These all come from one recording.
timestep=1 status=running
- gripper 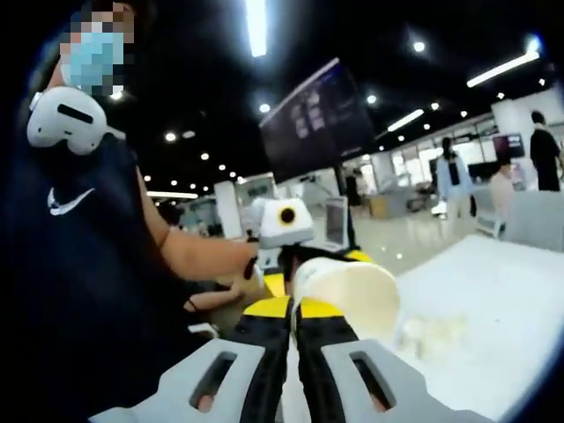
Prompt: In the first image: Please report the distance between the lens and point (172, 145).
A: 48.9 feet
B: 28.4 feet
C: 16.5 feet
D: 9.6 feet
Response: D

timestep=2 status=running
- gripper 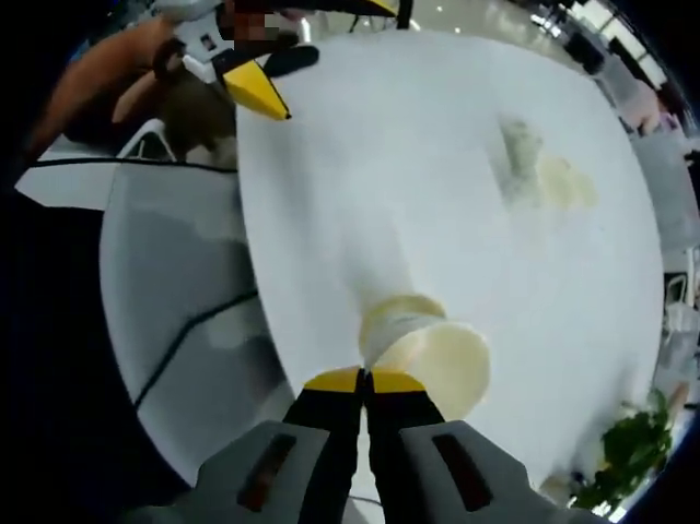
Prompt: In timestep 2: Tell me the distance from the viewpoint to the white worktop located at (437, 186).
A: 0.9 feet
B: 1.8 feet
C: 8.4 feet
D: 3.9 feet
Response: A

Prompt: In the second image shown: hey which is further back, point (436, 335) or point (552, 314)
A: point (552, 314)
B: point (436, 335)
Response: A

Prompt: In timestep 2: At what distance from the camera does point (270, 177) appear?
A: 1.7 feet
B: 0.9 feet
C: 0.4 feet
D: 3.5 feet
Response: B

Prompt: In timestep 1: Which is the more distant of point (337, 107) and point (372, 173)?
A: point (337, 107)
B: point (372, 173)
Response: B

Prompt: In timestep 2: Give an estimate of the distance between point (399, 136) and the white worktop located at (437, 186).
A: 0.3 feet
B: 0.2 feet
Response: A

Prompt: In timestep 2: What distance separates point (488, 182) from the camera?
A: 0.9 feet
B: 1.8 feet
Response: A

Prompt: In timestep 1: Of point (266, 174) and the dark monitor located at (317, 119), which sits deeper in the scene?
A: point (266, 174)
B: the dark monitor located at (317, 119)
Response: A

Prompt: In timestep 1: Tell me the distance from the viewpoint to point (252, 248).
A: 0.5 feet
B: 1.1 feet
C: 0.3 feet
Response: B

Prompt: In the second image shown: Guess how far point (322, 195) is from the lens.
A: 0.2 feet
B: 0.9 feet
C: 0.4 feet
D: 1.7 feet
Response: B

